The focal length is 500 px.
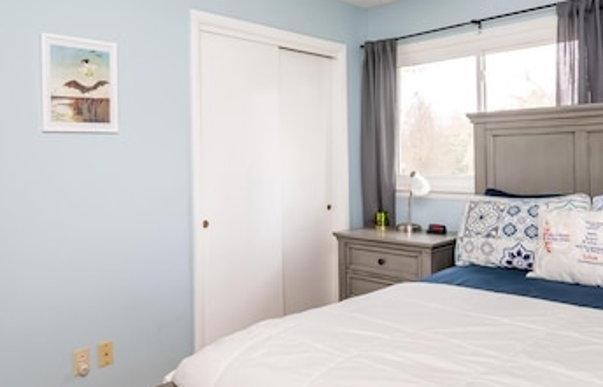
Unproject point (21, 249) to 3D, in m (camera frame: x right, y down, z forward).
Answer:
(-1.25, 0.24, 2.20)

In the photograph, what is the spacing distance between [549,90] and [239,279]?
2.28m

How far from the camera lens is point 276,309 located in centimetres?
349

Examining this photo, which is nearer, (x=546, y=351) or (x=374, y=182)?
(x=546, y=351)

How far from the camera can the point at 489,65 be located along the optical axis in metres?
3.36

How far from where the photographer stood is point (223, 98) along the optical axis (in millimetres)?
3035

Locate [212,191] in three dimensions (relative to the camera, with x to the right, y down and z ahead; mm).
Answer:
(-541, -21, 3011)

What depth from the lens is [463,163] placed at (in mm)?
3536

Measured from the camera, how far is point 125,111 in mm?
2503

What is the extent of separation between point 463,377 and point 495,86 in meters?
2.55

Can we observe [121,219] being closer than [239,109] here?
Yes

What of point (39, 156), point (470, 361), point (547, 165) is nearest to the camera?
point (470, 361)

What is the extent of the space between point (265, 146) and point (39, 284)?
63.2 inches

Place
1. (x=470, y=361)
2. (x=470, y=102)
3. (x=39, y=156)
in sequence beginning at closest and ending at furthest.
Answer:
(x=470, y=361) → (x=39, y=156) → (x=470, y=102)

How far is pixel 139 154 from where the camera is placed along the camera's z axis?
2578mm

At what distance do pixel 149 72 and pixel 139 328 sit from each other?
134 cm

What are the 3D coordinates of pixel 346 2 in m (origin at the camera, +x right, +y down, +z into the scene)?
(0.35, -1.50, 3.76)

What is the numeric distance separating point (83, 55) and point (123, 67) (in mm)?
215

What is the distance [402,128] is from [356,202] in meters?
0.68

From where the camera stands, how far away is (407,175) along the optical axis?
3821 mm

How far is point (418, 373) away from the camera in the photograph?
1292 mm

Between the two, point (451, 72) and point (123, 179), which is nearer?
point (123, 179)

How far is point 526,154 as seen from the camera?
301cm
